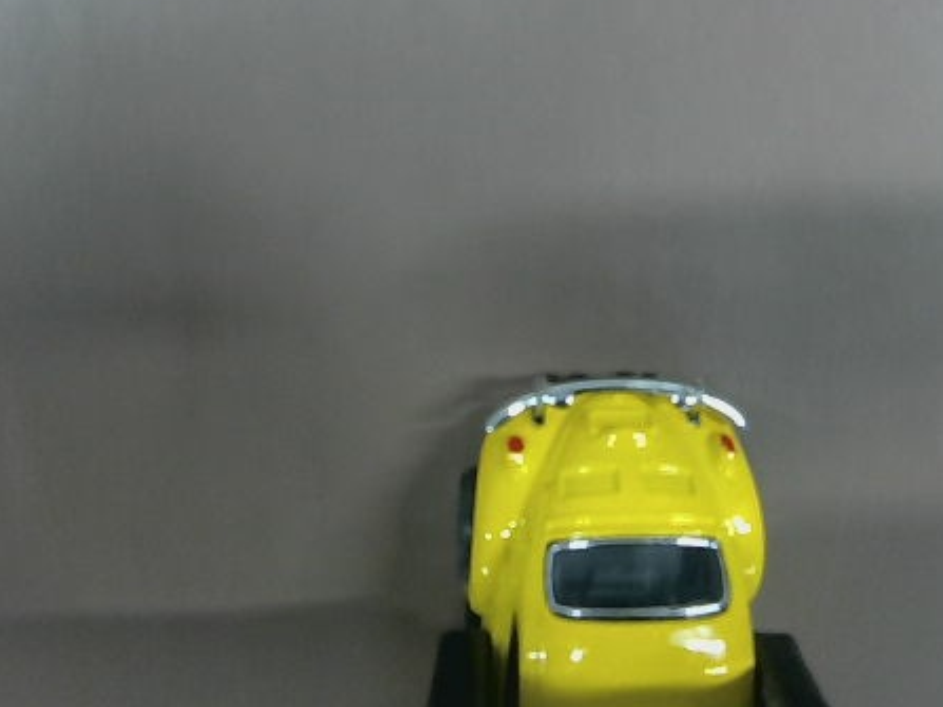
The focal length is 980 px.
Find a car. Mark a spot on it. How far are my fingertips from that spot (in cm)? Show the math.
Where the fingertips would meet: at (613, 692), depth ≈ 16.0 cm
Car: at (614, 549), depth ≈ 14.4 cm
Ahead = object depth − fingertip depth = 14.4 − 16.0 = -1.6 cm
Right of the fingertips ≈ -0.1 cm
Down from the fingertips ≈ -2.7 cm
Straight-line distance = √(ahead² + right² + down²) = √((-1.6)² + (-0.1)² + (-2.7)²) = 3.1 cm
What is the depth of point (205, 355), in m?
0.165
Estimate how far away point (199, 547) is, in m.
0.175
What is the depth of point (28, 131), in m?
0.154
